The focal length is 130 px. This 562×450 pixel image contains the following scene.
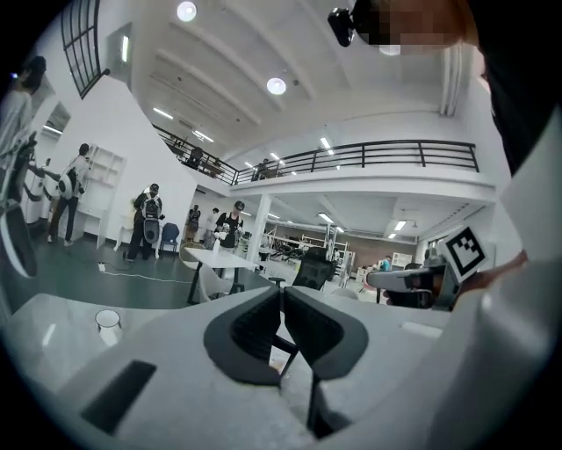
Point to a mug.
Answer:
[107,321]

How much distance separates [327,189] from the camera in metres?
2.868

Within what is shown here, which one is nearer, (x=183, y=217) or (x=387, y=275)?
(x=387, y=275)

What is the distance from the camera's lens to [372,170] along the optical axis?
7.348 ft

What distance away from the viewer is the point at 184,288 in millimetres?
1706

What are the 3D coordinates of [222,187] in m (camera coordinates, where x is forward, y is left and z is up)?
(5.172, 2.476, 1.450)

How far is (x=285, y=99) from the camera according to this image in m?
4.363

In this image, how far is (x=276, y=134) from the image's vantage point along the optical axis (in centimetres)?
490.8

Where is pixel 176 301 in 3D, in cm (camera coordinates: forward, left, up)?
(133.9, 141.7, -105.6)

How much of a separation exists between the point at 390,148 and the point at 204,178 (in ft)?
19.250

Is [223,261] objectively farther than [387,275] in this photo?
Yes

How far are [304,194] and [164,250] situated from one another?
4048 mm

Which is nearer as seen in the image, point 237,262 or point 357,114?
point 237,262

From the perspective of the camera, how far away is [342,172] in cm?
261.1

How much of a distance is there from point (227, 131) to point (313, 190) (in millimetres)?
6204

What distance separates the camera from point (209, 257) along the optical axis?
1403mm

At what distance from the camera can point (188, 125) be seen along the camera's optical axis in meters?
5.112

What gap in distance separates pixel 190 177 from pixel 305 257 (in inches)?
136.31
